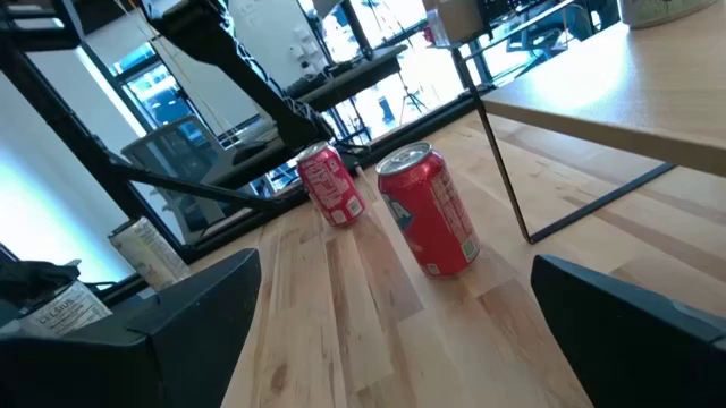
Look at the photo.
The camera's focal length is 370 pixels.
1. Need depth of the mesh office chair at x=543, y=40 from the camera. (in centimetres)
Its depth is about 327.1 cm.
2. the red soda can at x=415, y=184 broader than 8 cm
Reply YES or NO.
NO.
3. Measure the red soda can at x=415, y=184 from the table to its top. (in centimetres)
It stands 12.4 cm high.
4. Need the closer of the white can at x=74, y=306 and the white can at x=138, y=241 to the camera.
Going with the white can at x=74, y=306.
